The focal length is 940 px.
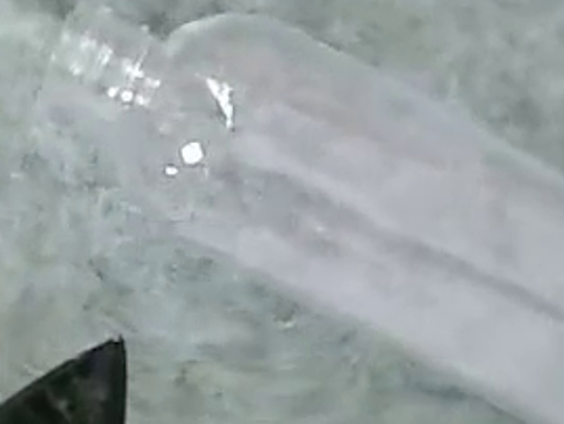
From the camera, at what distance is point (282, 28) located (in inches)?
6.97

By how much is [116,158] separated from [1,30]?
3.3 cm

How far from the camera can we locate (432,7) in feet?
0.57

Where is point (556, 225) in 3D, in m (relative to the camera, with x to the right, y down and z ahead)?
(0.054, 0.003, 0.191)

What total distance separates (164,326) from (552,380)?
0.09m

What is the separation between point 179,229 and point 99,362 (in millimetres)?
73

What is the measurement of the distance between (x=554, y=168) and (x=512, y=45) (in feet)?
0.09

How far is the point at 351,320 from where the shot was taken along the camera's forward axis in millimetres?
204

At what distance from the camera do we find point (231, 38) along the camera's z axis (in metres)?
0.18

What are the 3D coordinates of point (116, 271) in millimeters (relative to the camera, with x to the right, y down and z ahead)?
(-36, 13, 203)

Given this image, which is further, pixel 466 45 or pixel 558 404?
pixel 558 404

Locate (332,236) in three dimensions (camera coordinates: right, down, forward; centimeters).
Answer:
(1.0, 0.5, 19.5)

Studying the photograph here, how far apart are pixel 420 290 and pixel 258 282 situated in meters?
0.03

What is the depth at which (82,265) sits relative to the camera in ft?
0.67

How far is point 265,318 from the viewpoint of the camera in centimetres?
20.6

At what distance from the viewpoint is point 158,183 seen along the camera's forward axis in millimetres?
193

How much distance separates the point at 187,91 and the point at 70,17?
26 mm

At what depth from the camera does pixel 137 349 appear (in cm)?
21.2

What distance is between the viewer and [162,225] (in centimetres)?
19.7
